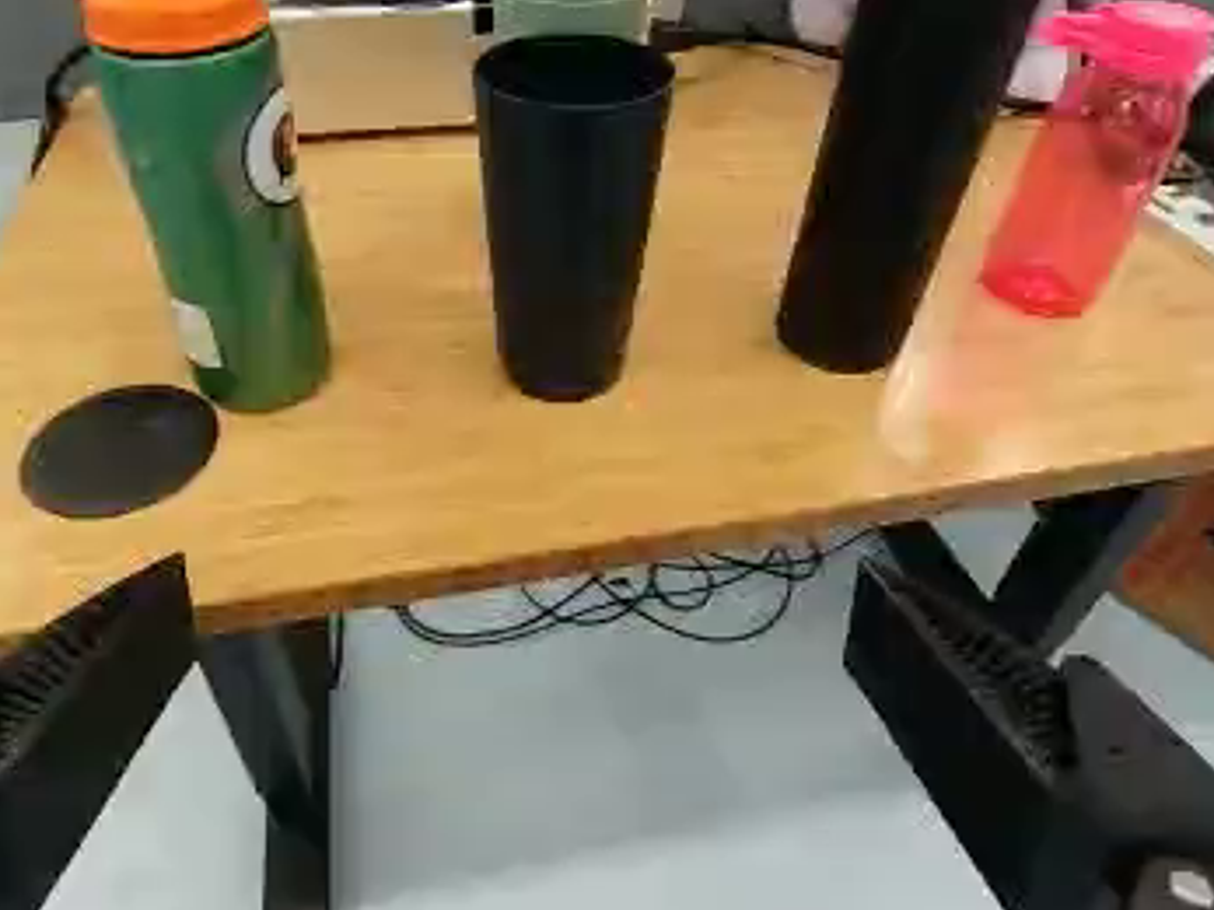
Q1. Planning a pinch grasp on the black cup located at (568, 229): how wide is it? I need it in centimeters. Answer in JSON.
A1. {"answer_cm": 7.6}

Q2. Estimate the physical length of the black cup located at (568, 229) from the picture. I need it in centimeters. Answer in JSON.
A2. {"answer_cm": 18.1}

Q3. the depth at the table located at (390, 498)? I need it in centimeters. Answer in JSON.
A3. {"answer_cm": 40.1}

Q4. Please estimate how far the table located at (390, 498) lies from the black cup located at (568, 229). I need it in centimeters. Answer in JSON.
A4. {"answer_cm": 15.2}

